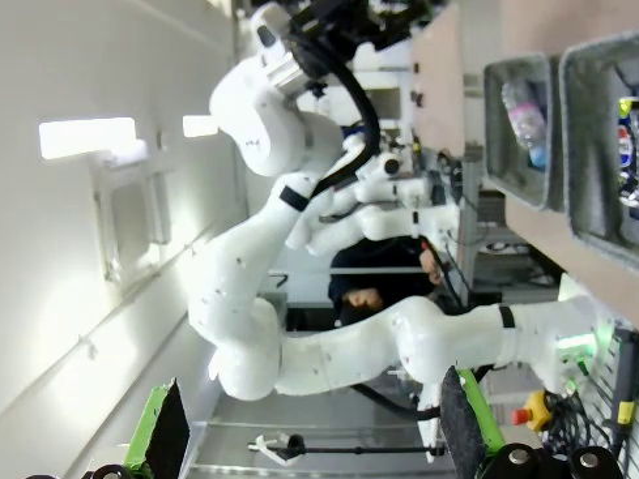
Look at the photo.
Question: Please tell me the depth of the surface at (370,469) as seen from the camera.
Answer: Close to 393.4 cm.

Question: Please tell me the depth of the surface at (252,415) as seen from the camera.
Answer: Close to 436.2 cm.

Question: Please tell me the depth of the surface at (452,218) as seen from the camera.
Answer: Close to 180.5 cm.

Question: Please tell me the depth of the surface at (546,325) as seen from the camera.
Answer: Close to 81.7 cm.

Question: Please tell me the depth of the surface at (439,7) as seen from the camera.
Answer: Close to 432.7 cm.

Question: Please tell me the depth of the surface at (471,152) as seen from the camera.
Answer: Close to 175.2 cm.

